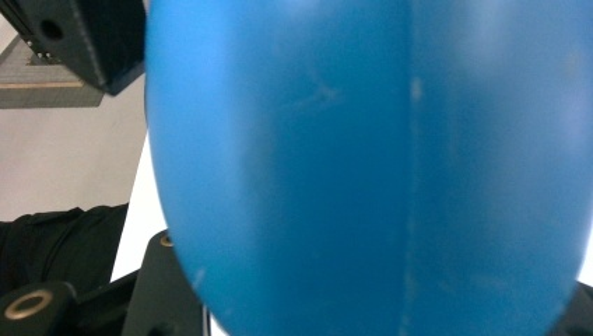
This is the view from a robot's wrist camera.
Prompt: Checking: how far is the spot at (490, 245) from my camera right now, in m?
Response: Estimated at 0.050 meters.

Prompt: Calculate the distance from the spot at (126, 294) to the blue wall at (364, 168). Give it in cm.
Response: It comes to 6.6 centimeters.

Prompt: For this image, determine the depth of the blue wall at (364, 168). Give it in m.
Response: About 0.047 meters from the camera.

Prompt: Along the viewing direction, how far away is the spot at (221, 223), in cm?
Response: About 5.4 centimeters.

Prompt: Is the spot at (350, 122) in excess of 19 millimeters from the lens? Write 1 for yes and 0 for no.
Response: 1

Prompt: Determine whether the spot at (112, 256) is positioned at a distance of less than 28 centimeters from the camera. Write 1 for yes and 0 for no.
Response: 0

